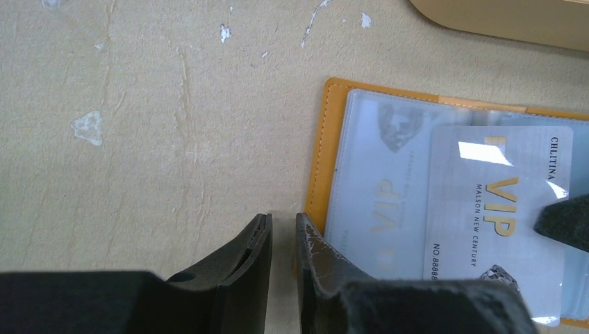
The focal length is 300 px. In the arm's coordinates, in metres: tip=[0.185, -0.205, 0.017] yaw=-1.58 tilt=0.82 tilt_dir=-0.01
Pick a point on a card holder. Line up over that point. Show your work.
Card holder: at (318, 174)
Going straight down, the gripper lands at: (283, 218)
Error right in the picture ≈ 0.018 m
Error up in the picture ≈ 0.023 m
Picture right, in the arm's axes = (cos(yaw), sin(yaw)) = (cos(-1.58), sin(-1.58)) = (-0.009, -1.000)
Picture up, in the arm's axes = (-sin(yaw), cos(yaw)) = (1.000, -0.009)
Move = error right * picture right + error up * picture up = 0.018 * (-0.009, -1.000) + 0.023 * (1.000, -0.009) = (0.023, -0.018) m
Target = tip + move = (0.185, -0.205) + (0.023, -0.018) = (0.208, -0.223) m
Distance to move = sqrt(0.023^2 + (-0.018)^2) = 0.029 m
Lined up to begin with (within 0.02 m)? 0.029 >= 0.02, so no
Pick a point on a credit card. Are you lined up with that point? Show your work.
Credit card: at (496, 209)
Going straight down, the gripper lands at: (283, 218)
Error right in the picture ≈ 0.097 m
Error up in the picture ≈ 0.009 m
Picture right, in the arm's axes = (cos(yaw), sin(yaw)) = (cos(-1.58), sin(-1.58)) = (-0.009, -1.000)
Picture up, in the arm's axes = (-sin(yaw), cos(yaw)) = (1.000, -0.009)
Move = error right * picture right + error up * picture up = 0.097 * (-0.009, -1.000) + 0.009 * (1.000, -0.009) = (0.008, -0.097) m
Target = tip + move = (0.185, -0.205) + (0.008, -0.097) = (0.193, -0.302) m
Distance to move = sqrt(0.008^2 + (-0.097)^2) = 0.097 m
Lined up (within 0.02 m)? 0.097 >= 0.02, so no
